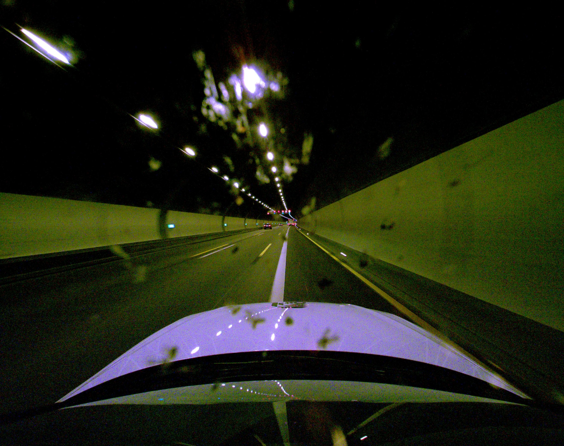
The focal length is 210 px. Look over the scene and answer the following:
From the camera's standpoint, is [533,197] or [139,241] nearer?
[533,197]

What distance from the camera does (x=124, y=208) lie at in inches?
650

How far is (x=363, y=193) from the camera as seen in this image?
10.0 metres

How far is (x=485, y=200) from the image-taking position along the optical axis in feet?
13.2

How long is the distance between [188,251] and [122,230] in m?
8.45

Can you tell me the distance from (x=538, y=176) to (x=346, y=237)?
1020 centimetres

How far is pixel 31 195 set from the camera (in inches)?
413

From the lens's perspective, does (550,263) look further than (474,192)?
No

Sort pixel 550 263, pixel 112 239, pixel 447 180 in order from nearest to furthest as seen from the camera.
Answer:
pixel 550 263 < pixel 447 180 < pixel 112 239

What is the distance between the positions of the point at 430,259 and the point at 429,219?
3.38 ft

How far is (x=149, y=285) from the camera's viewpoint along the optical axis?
5484 millimetres

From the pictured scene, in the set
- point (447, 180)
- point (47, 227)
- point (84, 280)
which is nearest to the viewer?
point (447, 180)

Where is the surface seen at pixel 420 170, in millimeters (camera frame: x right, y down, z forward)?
(3659, -1370, 5734)

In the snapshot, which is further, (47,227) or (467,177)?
(47,227)

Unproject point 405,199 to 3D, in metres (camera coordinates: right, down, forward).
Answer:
(3.80, -0.70, 6.68)

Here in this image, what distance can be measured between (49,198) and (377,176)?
54.1 ft

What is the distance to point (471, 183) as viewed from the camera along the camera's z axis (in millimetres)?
4286

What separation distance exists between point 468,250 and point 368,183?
5.40 meters

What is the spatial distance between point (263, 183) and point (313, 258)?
92.0ft

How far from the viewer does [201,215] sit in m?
31.1

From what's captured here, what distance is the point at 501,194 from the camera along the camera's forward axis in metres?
3.72

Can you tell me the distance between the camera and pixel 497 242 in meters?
3.75

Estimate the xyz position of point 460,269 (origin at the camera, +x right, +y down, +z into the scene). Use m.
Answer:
(3.65, 0.99, 4.40)
